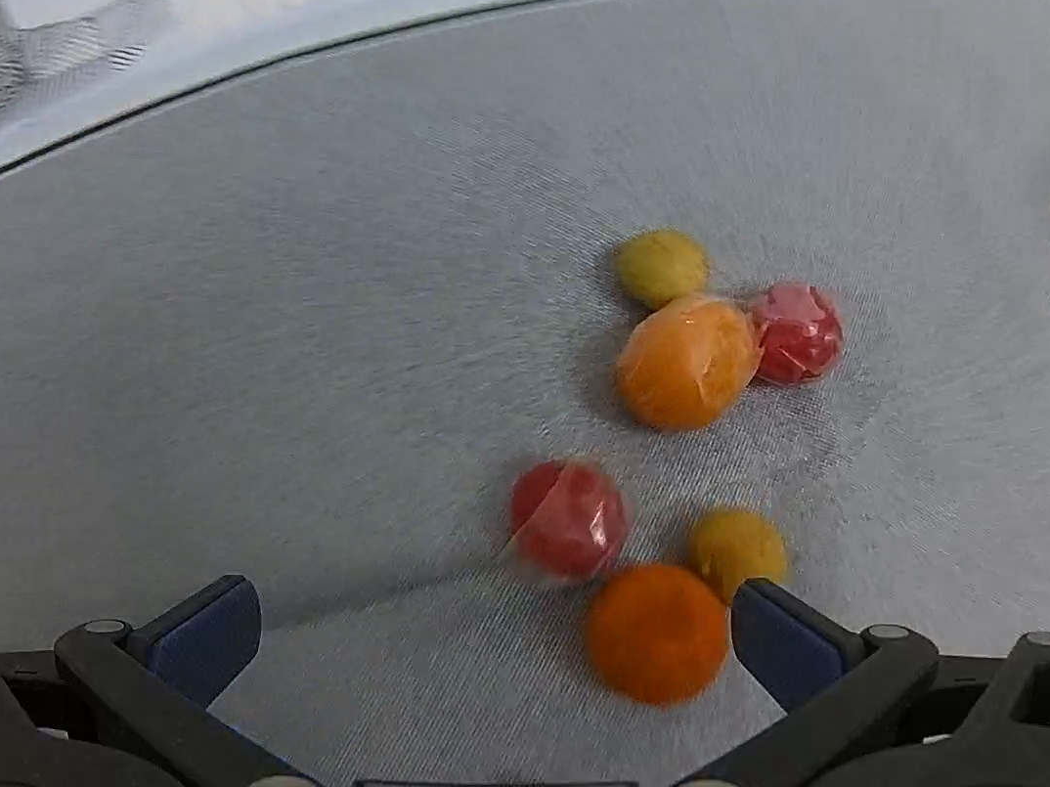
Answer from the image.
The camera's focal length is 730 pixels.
Vertical direction of the orange fruit at (693, 357) from the red fruit at (568, 506) in the frame: up
The vertical direction in the picture that takes the red fruit at (568, 506) to the small yellow fruit at (660, 268) is up.
